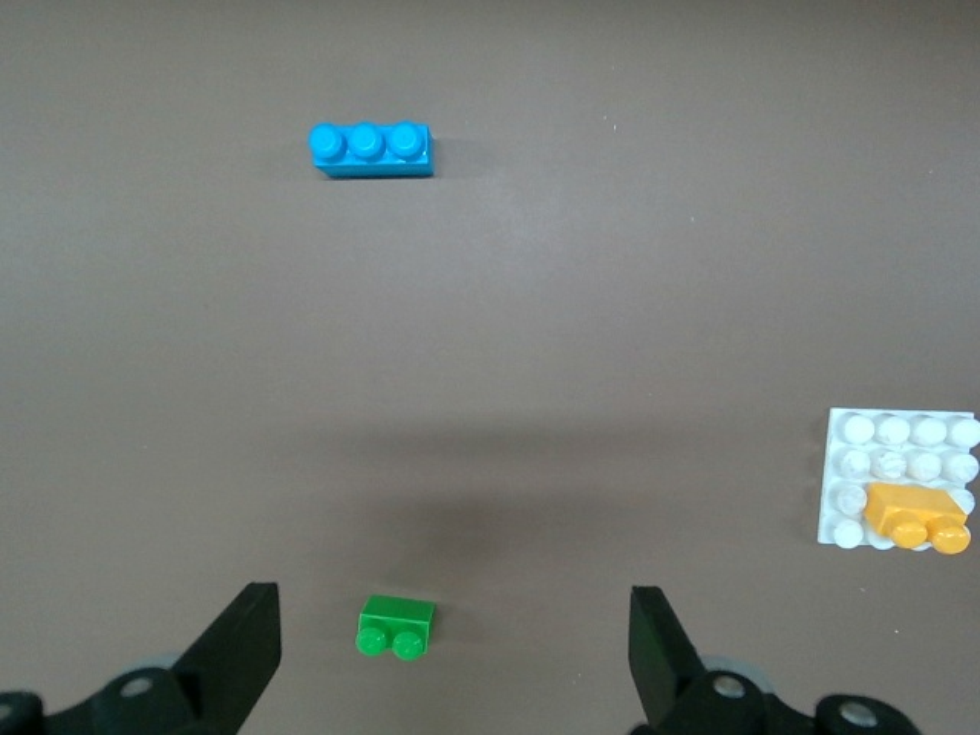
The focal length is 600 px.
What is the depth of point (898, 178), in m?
0.507
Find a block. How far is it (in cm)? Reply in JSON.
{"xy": [917, 516], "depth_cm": 48.9}
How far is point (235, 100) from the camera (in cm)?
50.7
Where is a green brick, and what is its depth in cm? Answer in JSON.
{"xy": [395, 625], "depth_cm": 51.9}
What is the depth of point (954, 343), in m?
0.525
